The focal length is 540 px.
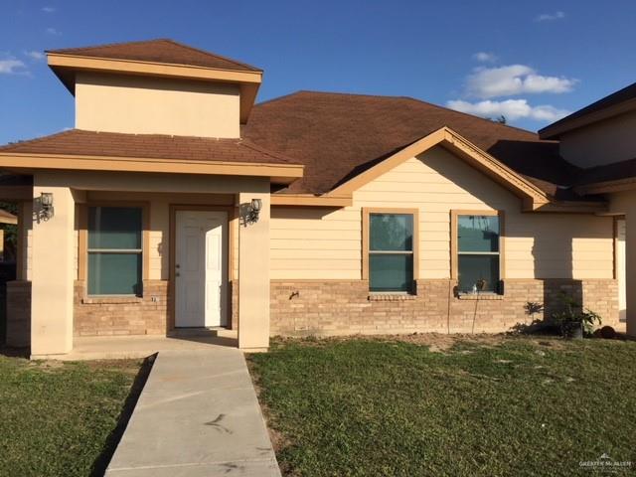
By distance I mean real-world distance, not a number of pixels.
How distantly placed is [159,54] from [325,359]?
19.4 feet

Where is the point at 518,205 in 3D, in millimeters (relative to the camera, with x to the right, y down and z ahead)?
(4069, -676, 10977)

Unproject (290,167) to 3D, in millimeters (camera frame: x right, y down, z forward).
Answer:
(-417, -1083, 8234)

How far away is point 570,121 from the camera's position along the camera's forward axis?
497 inches

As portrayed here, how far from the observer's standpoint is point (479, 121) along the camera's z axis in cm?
1455

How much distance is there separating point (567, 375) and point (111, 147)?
7.31m

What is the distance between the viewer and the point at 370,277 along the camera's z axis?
10422mm

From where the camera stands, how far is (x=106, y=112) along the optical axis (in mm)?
8977

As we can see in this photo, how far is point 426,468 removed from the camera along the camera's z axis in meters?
4.23

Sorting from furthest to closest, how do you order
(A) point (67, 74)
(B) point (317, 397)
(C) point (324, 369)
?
(A) point (67, 74)
(C) point (324, 369)
(B) point (317, 397)

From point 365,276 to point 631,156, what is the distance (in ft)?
20.5

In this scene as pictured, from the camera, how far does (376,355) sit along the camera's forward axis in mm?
8320

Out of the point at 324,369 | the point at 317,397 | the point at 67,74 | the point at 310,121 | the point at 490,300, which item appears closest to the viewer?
the point at 317,397

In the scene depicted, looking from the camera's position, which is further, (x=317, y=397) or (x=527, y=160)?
(x=527, y=160)

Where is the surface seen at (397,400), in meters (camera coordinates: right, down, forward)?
(0.88, 1.79, 5.95)

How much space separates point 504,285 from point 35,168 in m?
8.61

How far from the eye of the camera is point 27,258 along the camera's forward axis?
9.23 meters

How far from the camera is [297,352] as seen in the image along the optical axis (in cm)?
847

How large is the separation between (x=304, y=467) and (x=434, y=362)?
13.7 feet

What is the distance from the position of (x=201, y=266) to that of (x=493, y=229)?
5842 mm

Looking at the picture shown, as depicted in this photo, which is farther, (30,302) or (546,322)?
(546,322)

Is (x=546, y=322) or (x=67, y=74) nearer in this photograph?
(x=67, y=74)

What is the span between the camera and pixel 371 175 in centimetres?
1002
